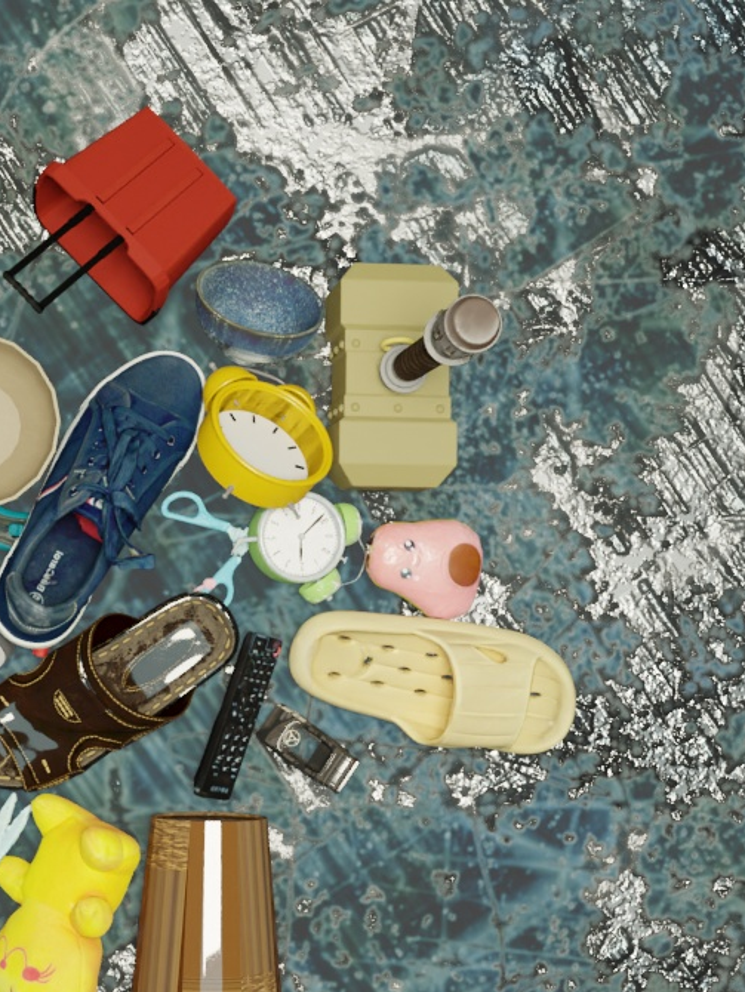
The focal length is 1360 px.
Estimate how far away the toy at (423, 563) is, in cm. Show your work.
Edge pixels: (365, 569), (481, 569)
Real span across the line of sight ≈ 10.3 cm
Apparent span = 481 - 365 = 116 px
Distance = focal length × real span / apparent span = 1360 × 10.3 / 116 = 120.8 cm
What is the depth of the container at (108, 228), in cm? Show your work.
Edge pixels: (189, 147), (30, 306)
Real span across the line of sight ≈ 19.0 cm
Apparent span = √((189 - 30)² + (306 - 147)²) = 225 px
Distance = focal length × real span / apparent span = 1360 × 19.0 / 225 = 114.8 cm
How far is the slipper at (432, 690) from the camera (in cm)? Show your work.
Edge pixels: (288, 664), (576, 699)
Real span across the line of sight ≈ 25.1 cm
Apparent span = √((576 - 288)² + (699 - 664)²) = 290 px
Distance = focal length × real span / apparent span = 1360 × 25.1 / 290 = 117.7 cm
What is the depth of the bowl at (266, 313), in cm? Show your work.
Edge pixels: (196, 311), (323, 311)
Real span across the line of sight ≈ 11.0 cm
Apparent span = 323 - 196 = 127 px
Distance = focal length × real span / apparent span = 1360 × 11.0 / 127 = 117.8 cm
